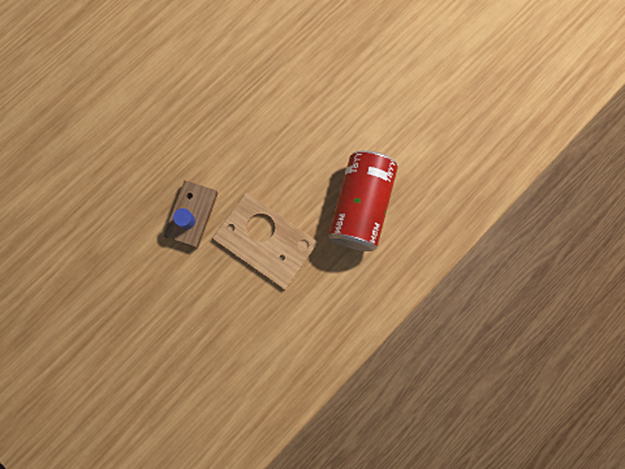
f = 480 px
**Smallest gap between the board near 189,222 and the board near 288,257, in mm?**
15 millimeters.

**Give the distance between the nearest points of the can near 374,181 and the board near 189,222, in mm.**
164 millimeters.

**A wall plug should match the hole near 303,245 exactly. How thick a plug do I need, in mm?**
15 millimeters.

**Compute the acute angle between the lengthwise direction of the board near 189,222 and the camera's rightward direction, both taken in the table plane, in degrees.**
72 degrees.

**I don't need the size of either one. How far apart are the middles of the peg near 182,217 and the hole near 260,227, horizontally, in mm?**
101 millimeters.

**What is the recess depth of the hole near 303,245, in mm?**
3 millimeters.

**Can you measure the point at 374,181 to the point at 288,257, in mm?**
153 millimeters.

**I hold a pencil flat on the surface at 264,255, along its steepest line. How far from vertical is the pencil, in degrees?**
90 degrees.

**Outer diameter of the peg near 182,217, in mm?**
24 millimeters.

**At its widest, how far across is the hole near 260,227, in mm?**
40 millimeters.

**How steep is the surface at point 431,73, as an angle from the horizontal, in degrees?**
0 degrees.

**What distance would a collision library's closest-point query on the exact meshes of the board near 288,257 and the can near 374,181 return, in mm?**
19 millimeters.

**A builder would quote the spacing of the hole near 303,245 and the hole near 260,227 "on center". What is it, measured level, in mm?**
64 millimeters.

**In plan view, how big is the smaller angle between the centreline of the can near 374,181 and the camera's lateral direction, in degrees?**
75 degrees.

